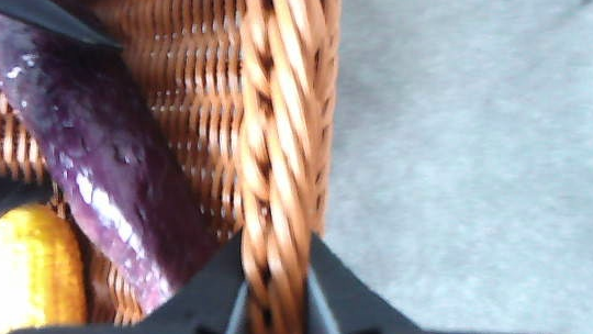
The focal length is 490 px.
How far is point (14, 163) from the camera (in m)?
0.238
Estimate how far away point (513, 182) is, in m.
0.198
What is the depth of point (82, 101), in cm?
19.4
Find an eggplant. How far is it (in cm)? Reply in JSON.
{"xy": [109, 160], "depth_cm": 18.5}
